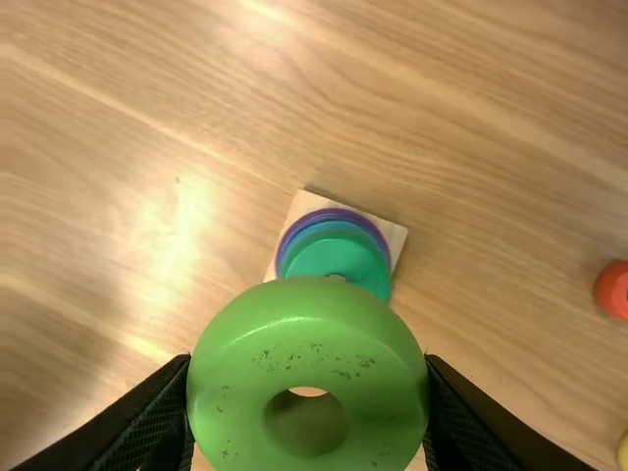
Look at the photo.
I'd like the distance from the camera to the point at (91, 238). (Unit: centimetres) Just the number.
29.6
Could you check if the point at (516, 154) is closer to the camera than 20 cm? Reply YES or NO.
NO
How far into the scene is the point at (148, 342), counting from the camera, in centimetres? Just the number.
30.2
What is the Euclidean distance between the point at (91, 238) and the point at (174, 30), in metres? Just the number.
0.169
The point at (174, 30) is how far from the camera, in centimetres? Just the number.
27.6
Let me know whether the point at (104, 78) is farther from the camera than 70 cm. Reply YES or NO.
NO
